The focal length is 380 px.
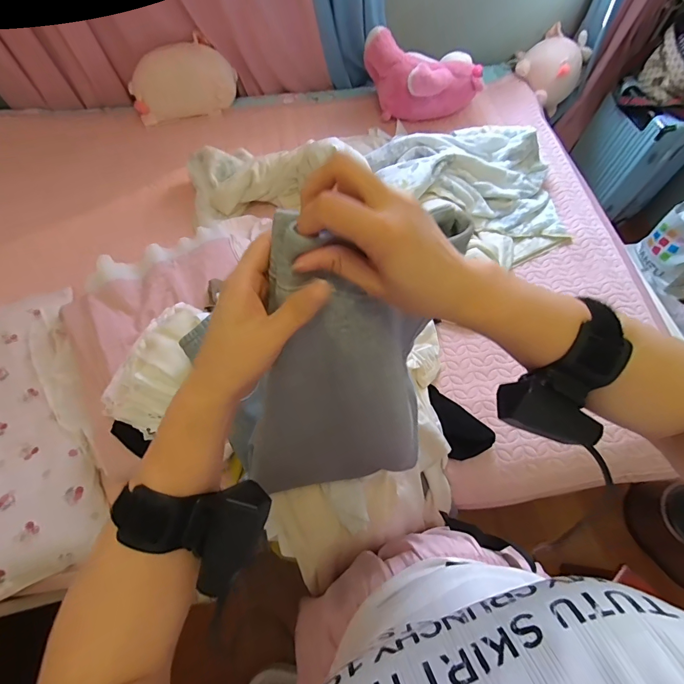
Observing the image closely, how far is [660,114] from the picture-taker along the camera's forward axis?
51.56 inches

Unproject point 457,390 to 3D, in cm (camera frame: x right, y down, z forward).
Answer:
(29.3, 12.4, 96.4)

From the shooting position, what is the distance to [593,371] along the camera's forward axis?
0.832ft

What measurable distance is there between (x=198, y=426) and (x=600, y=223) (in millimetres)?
1296

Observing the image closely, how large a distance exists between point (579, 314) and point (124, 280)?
0.963 meters

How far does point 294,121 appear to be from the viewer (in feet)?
4.374

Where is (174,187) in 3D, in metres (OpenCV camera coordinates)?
(-0.531, -0.489, 1.204)

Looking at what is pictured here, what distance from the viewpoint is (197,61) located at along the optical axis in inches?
50.41

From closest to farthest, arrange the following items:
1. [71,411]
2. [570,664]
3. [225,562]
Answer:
[570,664]
[225,562]
[71,411]

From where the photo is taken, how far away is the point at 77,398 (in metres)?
0.851

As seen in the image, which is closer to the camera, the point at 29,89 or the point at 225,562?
the point at 225,562

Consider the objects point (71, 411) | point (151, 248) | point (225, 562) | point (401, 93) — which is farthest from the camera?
point (401, 93)

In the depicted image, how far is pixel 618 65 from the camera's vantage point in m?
1.400

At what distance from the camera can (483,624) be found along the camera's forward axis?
0.710 feet

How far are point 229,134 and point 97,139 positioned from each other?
432mm

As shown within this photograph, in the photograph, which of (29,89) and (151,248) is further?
(29,89)

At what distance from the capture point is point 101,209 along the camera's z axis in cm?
116.5

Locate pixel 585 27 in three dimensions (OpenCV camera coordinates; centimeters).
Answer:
(88.6, -114.5, 138.3)

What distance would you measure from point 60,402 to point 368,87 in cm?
142.1

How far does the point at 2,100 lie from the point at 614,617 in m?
1.924

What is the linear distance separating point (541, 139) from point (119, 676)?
1.623 metres

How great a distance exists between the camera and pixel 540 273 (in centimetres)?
111.2

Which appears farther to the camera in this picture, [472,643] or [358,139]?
[358,139]
